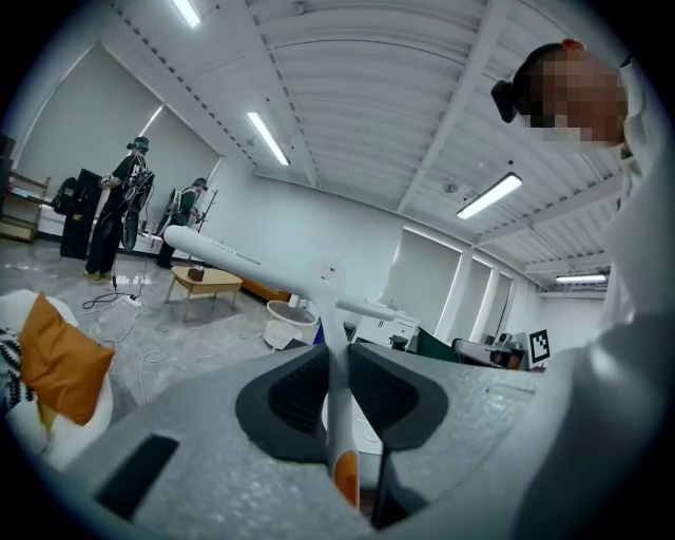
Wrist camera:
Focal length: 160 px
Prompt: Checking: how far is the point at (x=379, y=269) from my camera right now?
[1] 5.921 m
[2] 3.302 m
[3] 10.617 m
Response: 2

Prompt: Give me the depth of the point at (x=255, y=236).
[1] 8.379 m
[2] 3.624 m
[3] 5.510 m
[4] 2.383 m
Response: 2

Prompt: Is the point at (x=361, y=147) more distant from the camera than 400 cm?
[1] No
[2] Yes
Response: 1

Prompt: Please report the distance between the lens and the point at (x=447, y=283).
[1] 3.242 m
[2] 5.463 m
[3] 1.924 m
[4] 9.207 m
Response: 1

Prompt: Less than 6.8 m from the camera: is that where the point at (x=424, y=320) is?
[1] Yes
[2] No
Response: 1

